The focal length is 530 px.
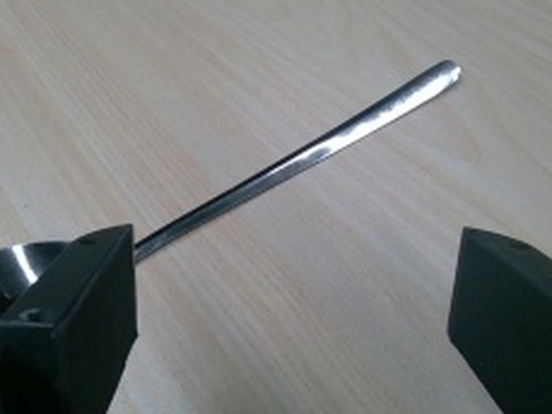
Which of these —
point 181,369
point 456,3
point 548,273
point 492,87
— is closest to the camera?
point 548,273

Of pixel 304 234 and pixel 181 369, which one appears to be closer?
pixel 181 369

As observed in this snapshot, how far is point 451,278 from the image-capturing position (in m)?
0.15

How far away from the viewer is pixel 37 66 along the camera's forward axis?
0.20 meters

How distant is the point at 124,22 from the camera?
0.22 m

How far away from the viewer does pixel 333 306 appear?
0.15 meters

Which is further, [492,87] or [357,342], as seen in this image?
[492,87]

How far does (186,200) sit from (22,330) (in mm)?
109

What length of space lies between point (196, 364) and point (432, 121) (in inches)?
4.50

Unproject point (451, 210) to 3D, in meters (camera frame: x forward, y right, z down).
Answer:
(0.167, 0.055, 0.001)

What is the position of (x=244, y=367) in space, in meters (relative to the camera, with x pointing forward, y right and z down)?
(0.142, -0.009, 0.044)

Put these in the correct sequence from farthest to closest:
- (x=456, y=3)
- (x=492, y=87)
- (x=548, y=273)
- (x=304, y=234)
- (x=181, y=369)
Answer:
(x=456, y=3), (x=492, y=87), (x=304, y=234), (x=181, y=369), (x=548, y=273)

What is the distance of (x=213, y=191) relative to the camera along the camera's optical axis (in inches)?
6.78

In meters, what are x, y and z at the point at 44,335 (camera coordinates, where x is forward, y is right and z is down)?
(0.062, -0.029, 0.016)

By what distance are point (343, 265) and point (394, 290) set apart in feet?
0.05

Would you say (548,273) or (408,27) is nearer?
(548,273)

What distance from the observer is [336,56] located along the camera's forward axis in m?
0.20

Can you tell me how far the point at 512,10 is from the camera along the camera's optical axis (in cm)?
21.5

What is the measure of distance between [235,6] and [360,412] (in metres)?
0.17

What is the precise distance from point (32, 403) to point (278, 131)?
0.14m

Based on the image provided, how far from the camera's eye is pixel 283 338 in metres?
0.15

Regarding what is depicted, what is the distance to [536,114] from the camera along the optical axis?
18.7 cm

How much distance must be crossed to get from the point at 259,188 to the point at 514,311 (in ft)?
0.33
